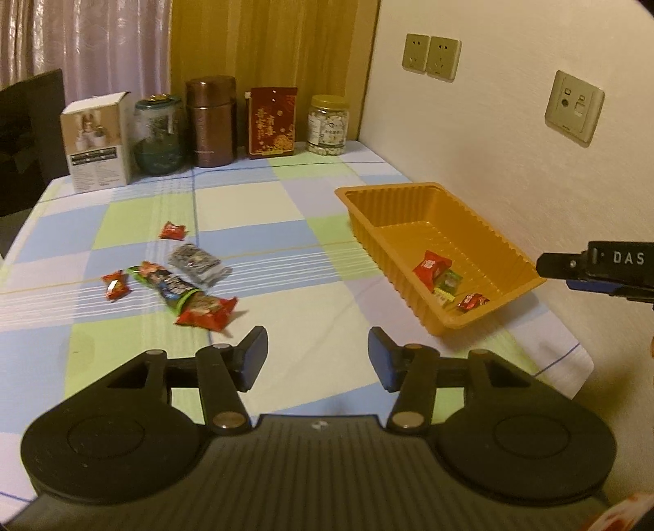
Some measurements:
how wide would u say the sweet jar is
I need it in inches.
3.8
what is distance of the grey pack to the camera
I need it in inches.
14.1
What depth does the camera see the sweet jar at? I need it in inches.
26.2
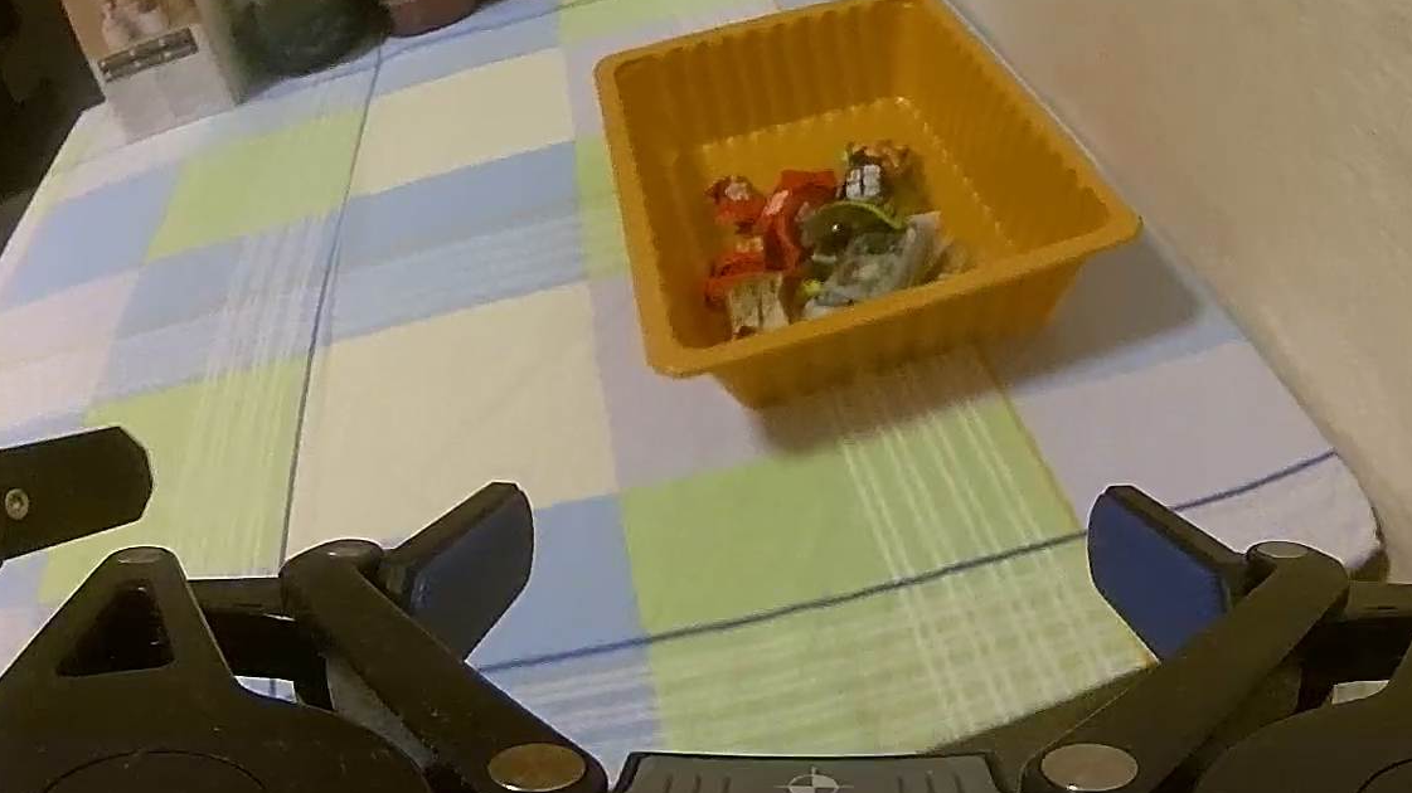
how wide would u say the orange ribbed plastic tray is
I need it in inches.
8.5
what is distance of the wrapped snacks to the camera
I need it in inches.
18.3
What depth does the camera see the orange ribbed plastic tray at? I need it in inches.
22.2
